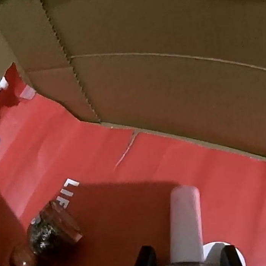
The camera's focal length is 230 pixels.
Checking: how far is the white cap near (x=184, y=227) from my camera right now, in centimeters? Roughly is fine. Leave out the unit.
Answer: 11
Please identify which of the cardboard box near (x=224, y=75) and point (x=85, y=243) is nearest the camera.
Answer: cardboard box near (x=224, y=75)
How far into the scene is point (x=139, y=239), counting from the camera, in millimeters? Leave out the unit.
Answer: 126
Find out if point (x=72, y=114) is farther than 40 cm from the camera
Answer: No
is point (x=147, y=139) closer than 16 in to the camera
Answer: Yes
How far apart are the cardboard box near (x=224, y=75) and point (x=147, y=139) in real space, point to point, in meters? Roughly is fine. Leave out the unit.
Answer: 0.08
